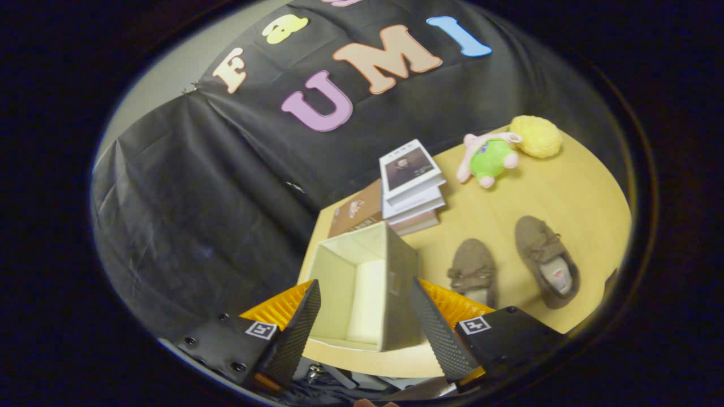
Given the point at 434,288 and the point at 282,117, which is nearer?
the point at 434,288

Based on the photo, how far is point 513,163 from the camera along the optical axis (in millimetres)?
326

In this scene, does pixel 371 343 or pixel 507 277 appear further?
pixel 371 343

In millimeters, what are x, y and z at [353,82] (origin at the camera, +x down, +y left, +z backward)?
(-629, 58, -612)

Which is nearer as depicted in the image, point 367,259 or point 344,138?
point 367,259

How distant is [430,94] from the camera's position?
0.602 m

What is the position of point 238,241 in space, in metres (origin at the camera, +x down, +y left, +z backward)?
(0.151, 0.558, -0.655)

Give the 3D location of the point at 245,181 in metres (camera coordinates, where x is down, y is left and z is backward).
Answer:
(-0.168, 0.611, -0.781)

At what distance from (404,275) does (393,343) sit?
5.50 inches

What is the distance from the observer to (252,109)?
706 millimetres

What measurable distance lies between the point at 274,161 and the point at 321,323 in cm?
91.1

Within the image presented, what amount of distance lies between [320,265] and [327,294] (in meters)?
0.080

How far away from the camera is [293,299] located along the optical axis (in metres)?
0.102

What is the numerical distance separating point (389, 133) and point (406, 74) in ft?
1.115

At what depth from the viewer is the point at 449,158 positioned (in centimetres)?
65.5

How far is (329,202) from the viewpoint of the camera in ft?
3.603

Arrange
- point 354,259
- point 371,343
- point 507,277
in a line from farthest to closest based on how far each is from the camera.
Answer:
1. point 354,259
2. point 371,343
3. point 507,277

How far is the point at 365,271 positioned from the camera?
476 millimetres

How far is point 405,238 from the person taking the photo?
0.497 metres

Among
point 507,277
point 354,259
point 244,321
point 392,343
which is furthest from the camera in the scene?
point 354,259

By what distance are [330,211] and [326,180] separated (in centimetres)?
22.5

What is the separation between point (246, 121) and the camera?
0.747 metres

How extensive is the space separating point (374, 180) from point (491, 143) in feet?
2.210
